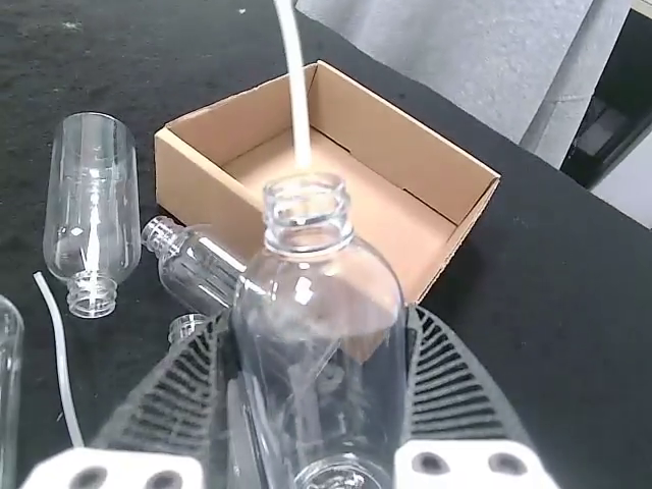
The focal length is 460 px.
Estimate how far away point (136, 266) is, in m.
0.225
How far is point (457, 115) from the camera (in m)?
0.429
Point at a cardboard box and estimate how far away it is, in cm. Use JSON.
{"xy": [420, 191], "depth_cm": 33.3}
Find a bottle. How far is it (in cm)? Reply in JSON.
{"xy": [318, 315], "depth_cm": 10.5}
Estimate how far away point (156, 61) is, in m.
0.361
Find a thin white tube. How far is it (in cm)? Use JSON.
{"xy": [57, 323], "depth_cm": 21.2}
